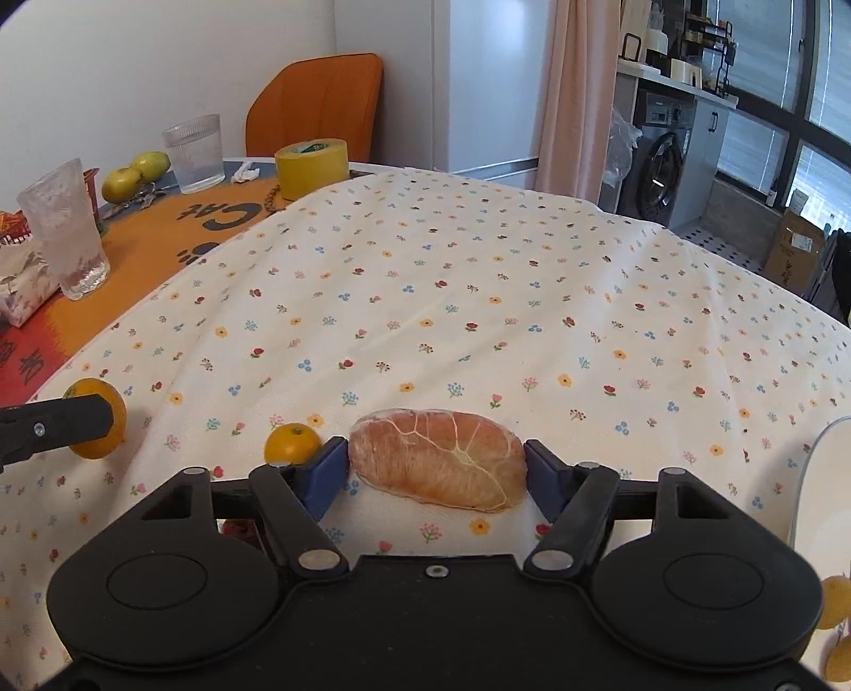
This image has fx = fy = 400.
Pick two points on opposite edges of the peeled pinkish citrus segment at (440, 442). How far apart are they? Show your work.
Actual size ~ 3.4 cm
Endpoints: (432, 504), (445, 410)
Size in the image = sqrt((445 - 432)**2 + (504 - 410)**2) = 95 px
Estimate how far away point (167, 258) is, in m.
0.30
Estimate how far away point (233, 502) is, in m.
0.08
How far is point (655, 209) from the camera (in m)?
1.53
